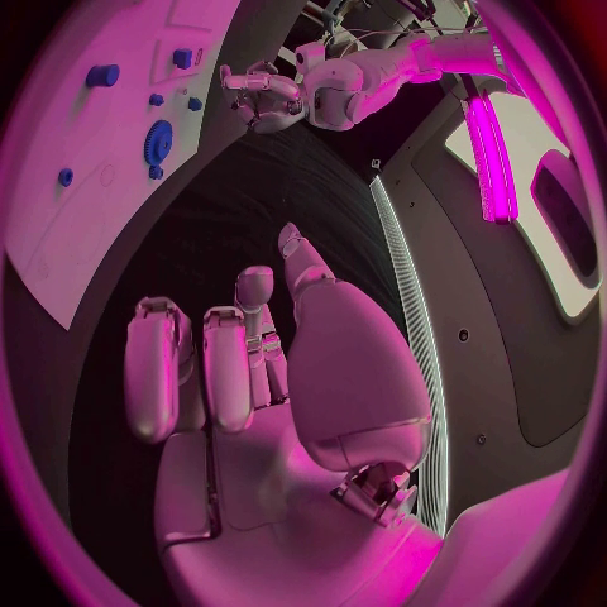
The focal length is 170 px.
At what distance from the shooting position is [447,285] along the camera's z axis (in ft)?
3.808

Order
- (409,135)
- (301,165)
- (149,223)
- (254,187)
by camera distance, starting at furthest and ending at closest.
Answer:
1. (409,135)
2. (301,165)
3. (254,187)
4. (149,223)

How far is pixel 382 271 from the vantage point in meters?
1.624

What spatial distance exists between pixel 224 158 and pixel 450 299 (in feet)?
6.425

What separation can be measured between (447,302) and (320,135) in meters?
2.616

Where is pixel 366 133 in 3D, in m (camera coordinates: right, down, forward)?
(1.102, -2.242, 2.139)

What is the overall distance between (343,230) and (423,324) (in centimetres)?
99.0

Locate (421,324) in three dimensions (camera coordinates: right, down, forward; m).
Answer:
(1.098, 0.146, 1.292)

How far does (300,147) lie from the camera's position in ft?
5.557

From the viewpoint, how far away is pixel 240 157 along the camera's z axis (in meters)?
1.050

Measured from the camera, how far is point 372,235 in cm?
181.4

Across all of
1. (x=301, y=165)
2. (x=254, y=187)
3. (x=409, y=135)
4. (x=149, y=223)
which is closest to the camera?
(x=149, y=223)

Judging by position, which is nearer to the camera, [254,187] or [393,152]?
[254,187]

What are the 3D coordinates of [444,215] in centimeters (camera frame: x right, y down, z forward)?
(150.6, -73.3, 129.3)

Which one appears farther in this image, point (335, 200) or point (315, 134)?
point (315, 134)

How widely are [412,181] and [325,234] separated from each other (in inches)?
66.26

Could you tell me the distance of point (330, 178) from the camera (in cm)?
178.1

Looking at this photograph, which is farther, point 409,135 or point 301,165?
point 409,135

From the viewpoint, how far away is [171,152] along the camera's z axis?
0.222 meters

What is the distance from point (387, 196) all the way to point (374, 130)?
98.9cm

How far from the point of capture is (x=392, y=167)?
2219mm

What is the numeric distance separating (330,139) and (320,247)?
2.170 m

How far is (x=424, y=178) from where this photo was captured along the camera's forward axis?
160.6cm
